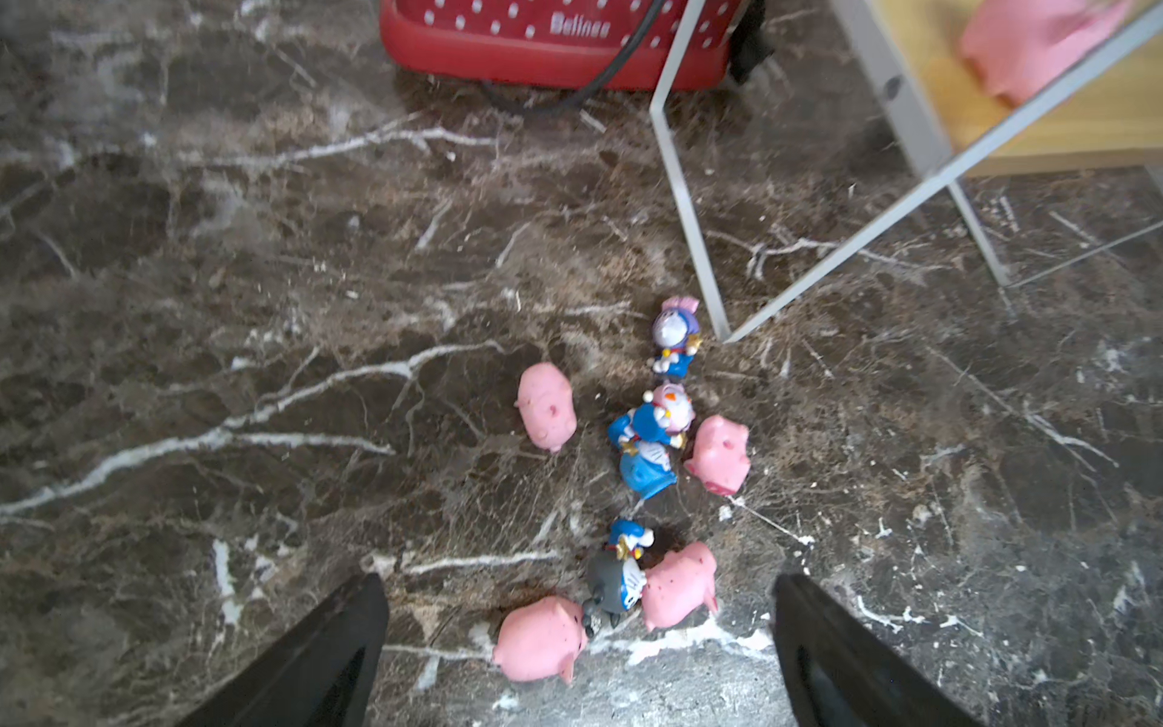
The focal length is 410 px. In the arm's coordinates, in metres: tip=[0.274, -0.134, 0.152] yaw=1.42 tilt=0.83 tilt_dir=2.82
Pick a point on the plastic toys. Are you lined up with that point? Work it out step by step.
Plastic toys: at (649, 468)
Going straight down, the gripper lands at: (532, 550)
Gap right in the picture ≈ 0.062 m
Gap up in the picture ≈ 0.040 m
Picture right, in the arm's axes = (cos(yaw), sin(yaw)) = (cos(1.42), sin(1.42)) = (0.150, 0.989)
Picture up, in the arm's axes = (-sin(yaw), cos(yaw)) = (-0.989, 0.150)
Move = gap right × picture right + gap up × picture up = 0.062 × (0.150, 0.989) + 0.040 × (-0.989, 0.150) = (-0.030, 0.067) m
Target = tip + move = (0.274, -0.134) + (-0.030, 0.067) = (0.244, -0.067) m
Distance to move = √((-0.030)² + 0.067²) = 0.073 m
Lined up (within 0.02 m)? 0.073 ≥ 0.02, so no
